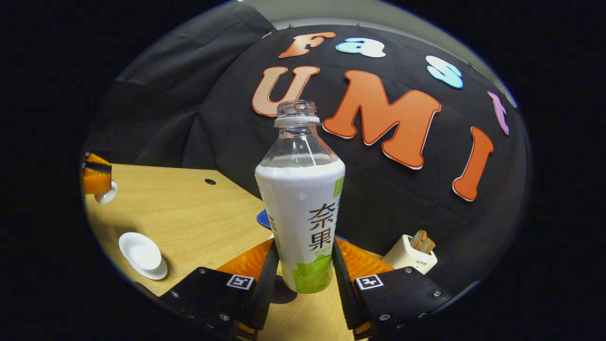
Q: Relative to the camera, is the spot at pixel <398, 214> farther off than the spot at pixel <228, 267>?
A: yes
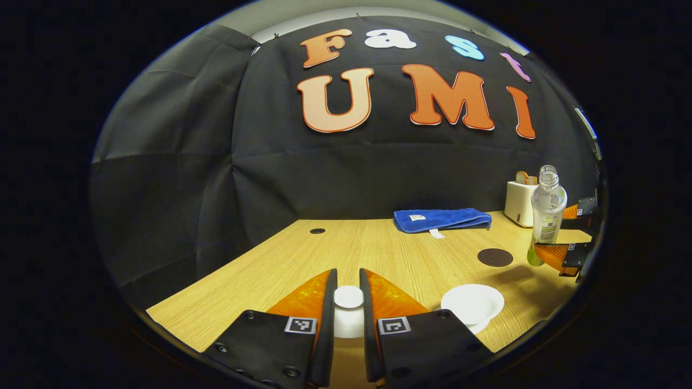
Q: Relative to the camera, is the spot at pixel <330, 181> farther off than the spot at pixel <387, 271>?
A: yes
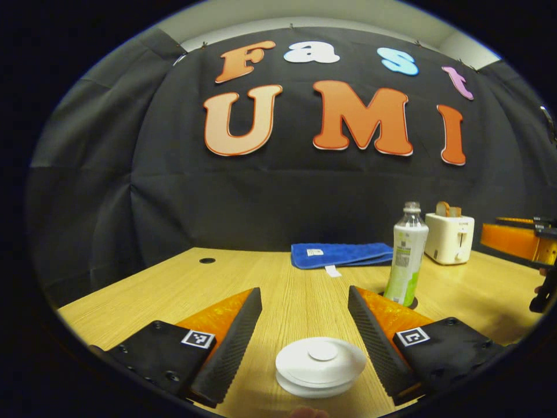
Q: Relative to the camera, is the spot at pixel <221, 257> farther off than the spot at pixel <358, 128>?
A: yes
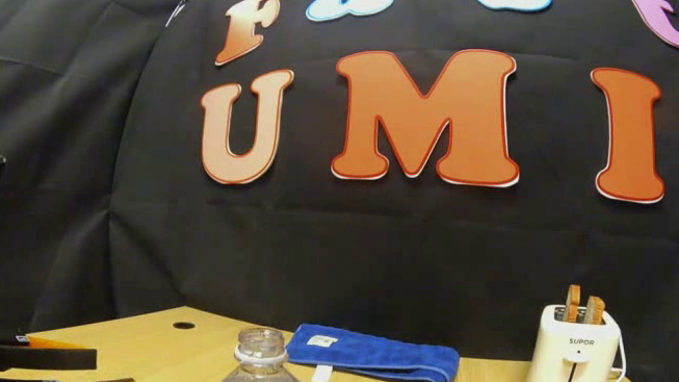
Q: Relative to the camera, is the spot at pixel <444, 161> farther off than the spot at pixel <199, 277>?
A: no
